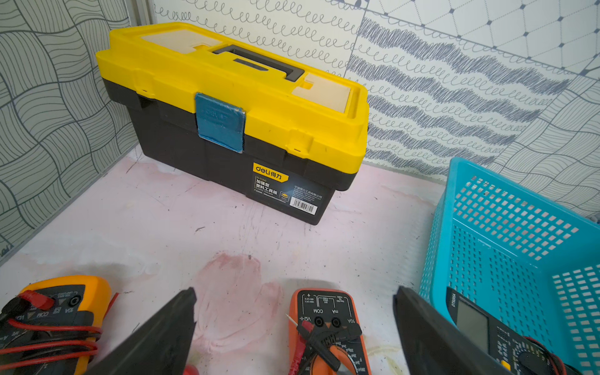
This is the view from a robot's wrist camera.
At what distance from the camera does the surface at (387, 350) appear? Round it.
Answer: 25 centimeters
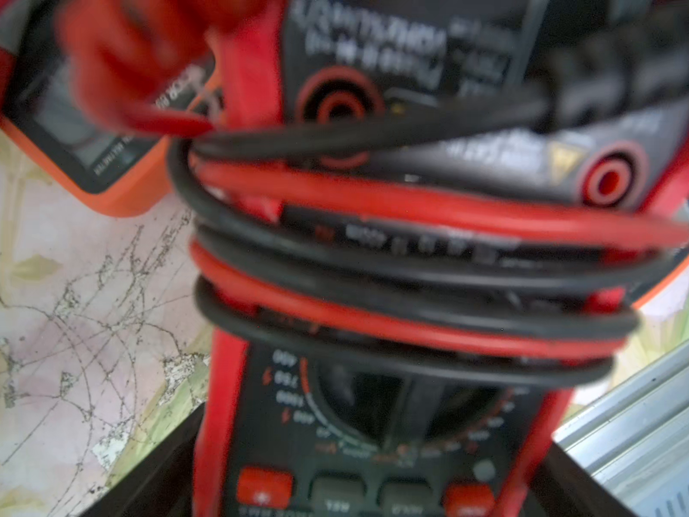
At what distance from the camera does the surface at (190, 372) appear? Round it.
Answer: 17 centimeters
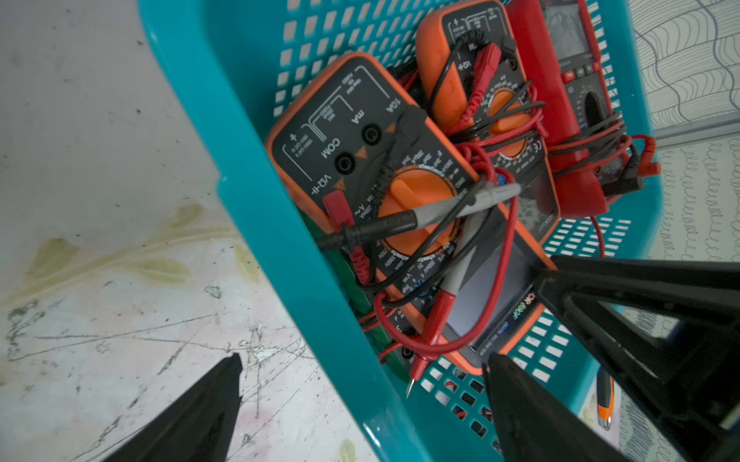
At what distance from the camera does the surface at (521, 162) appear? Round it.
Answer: 19 centimeters
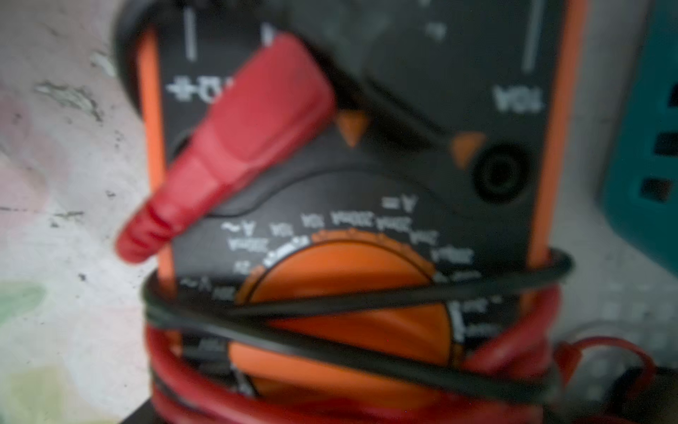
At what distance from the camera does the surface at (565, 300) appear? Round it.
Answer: 9 centimeters
